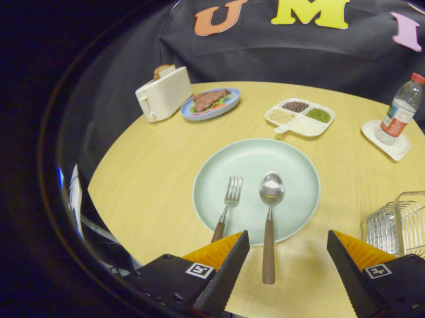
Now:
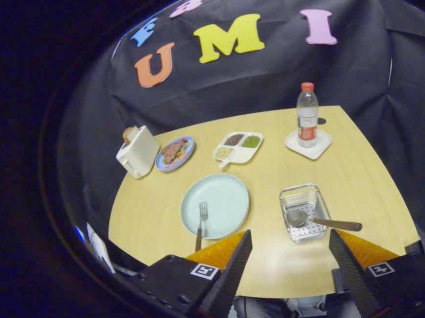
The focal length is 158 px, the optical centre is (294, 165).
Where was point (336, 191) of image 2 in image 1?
[412, 203]
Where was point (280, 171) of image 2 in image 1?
[356, 161]
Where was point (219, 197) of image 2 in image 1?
[264, 173]
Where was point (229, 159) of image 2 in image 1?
[289, 126]
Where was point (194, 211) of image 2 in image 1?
[218, 185]
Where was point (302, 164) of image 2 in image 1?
[381, 162]
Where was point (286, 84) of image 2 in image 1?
[358, 71]
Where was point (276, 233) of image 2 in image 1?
hidden
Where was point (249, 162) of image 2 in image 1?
[316, 138]
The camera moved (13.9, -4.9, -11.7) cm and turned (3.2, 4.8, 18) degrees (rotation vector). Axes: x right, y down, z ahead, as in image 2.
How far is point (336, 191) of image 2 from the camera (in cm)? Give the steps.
In image 1: (412, 203)
Lens distortion: too large to triangulate
Estimated depth ≈ 38.4 cm
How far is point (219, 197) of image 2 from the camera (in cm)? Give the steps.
In image 1: (264, 173)
Lens distortion: too large to triangulate
Estimated depth ≈ 38.4 cm
